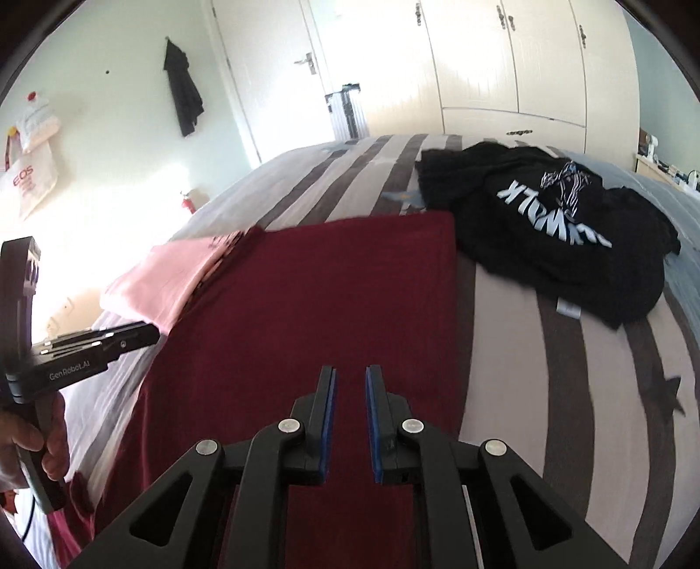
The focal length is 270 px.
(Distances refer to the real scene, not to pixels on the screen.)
Euclidean the point at <459, 137>–the point at <258, 100>: 193.1 centimeters
the point at <176, 156> range from camera: 143.3 centimeters
distance from camera to the point at <169, 107>: 121.7 centimeters
the point at <360, 427> to the point at <169, 107> straight line: 224.0 centimeters
Distance (the point at <398, 525>, the point at <176, 156>): 217.6 centimeters
the point at <360, 427> camera range: 14.9 centimeters
the point at <420, 146> z distance from camera: 56.0 centimeters
